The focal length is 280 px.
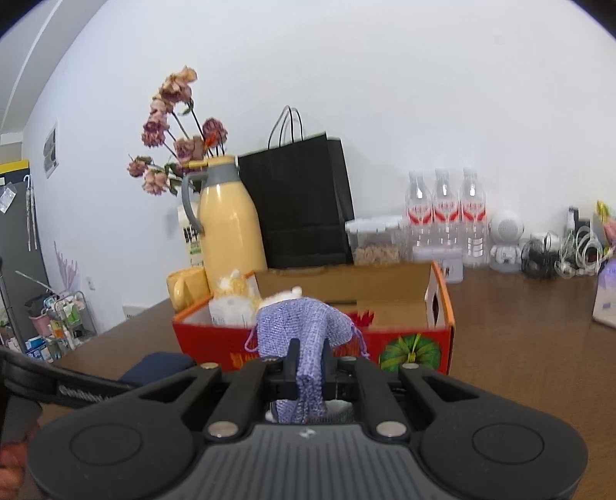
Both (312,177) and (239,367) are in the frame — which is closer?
(239,367)

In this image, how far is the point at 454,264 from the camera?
0.52m

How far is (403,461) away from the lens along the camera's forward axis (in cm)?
4.5

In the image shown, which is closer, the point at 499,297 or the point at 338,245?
the point at 499,297

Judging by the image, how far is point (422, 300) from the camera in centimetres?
44.9

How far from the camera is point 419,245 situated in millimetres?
591

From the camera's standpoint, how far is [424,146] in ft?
1.91

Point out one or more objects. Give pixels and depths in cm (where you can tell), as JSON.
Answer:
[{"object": "purple knitted drawstring bag", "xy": [300, 323]}, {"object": "pouch", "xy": [162, 364], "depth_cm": 22.8}, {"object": "red cardboard box", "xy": [408, 339], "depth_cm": 24.0}, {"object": "black paper bag", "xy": [300, 204], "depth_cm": 63.0}]

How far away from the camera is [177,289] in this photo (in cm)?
54.6

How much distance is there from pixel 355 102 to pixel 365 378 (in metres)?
0.71

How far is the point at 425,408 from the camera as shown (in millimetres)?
65

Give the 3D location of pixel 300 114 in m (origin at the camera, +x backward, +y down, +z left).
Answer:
(-0.669, -0.431, 0.021)

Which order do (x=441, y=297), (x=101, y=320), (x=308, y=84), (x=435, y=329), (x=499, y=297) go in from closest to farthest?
(x=435, y=329), (x=441, y=297), (x=499, y=297), (x=308, y=84), (x=101, y=320)

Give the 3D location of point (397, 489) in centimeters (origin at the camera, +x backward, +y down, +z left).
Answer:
(-3.8, 3.7, -1.5)

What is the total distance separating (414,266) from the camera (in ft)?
1.44

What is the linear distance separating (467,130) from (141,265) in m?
1.29

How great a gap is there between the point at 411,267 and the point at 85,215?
167.7 cm

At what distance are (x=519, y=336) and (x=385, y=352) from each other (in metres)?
0.21
